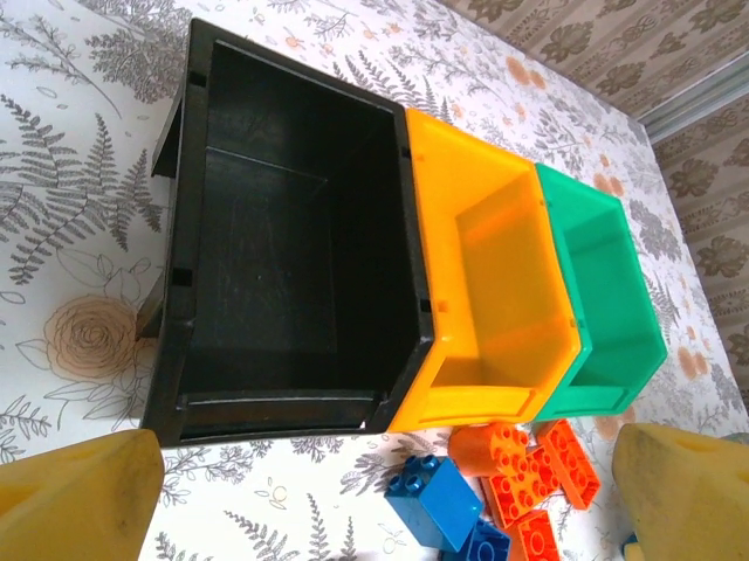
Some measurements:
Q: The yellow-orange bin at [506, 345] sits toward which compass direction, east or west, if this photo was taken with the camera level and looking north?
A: East.
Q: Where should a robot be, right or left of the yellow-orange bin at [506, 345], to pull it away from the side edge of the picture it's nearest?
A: Left.
